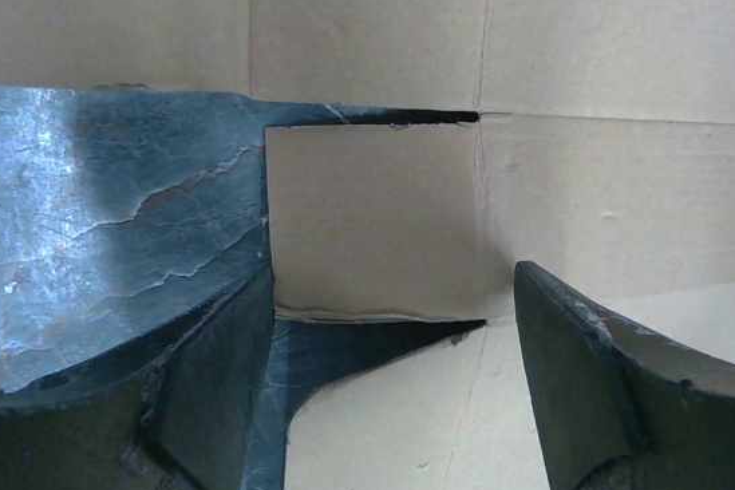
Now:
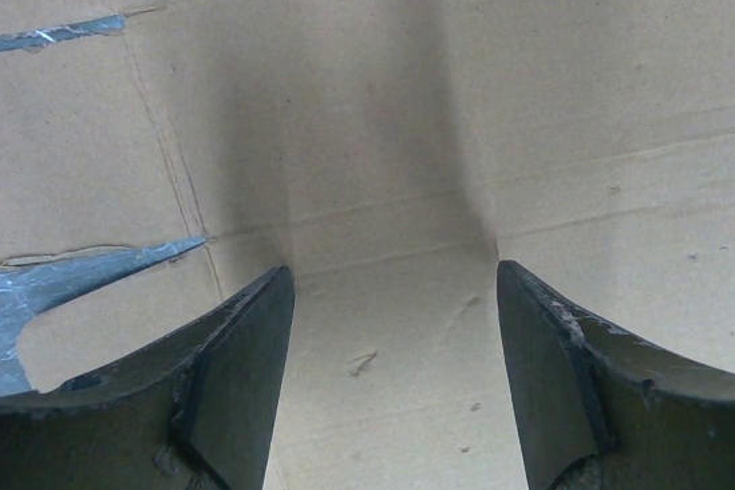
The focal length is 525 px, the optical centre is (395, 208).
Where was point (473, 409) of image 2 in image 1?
hidden
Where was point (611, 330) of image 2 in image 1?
on the gripper
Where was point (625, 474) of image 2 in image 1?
on the gripper
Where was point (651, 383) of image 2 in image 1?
on the gripper
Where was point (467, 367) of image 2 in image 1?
hidden
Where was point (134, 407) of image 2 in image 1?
on the gripper
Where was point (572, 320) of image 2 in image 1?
on the gripper
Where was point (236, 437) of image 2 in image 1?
on the gripper
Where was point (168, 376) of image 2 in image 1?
on the gripper
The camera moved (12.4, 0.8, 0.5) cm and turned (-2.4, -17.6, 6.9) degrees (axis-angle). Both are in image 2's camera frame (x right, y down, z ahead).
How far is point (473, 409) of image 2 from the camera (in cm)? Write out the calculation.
In image 1: hidden, so can't triangulate
Depth ≈ 16.5 cm
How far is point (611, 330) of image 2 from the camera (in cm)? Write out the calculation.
In image 1: it moves with the camera, so can't triangulate
Depth ≈ 9.5 cm
